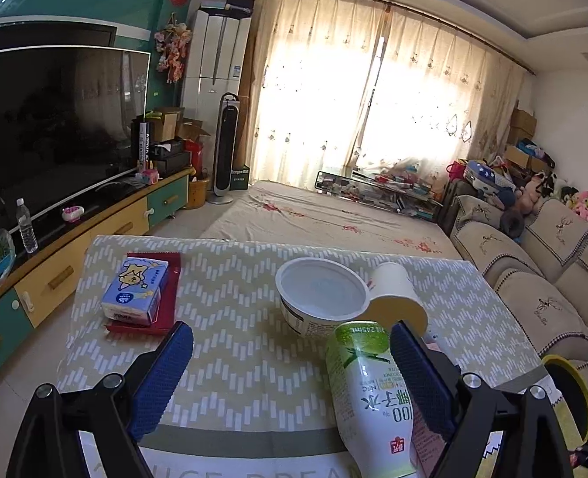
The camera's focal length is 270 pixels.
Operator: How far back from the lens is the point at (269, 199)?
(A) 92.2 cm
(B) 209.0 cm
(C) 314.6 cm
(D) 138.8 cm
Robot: (B) 209.0 cm
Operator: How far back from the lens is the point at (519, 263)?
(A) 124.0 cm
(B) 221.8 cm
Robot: (A) 124.0 cm
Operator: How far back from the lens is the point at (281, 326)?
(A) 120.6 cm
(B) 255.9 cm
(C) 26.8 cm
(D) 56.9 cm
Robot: (C) 26.8 cm
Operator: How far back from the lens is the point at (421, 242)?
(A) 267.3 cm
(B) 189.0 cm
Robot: (B) 189.0 cm
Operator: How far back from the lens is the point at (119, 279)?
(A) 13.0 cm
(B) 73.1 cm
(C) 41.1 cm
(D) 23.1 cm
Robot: (D) 23.1 cm
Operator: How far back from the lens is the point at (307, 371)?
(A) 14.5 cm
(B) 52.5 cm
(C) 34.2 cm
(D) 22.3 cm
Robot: (D) 22.3 cm
